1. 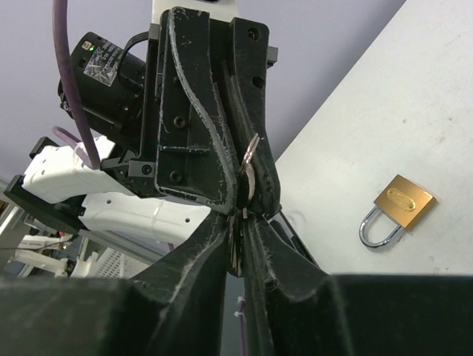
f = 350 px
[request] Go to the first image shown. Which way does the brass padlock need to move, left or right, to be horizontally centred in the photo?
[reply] left
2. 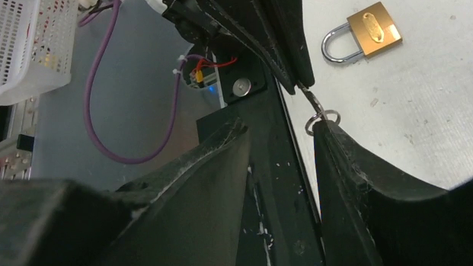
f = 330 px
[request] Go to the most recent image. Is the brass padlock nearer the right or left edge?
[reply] right
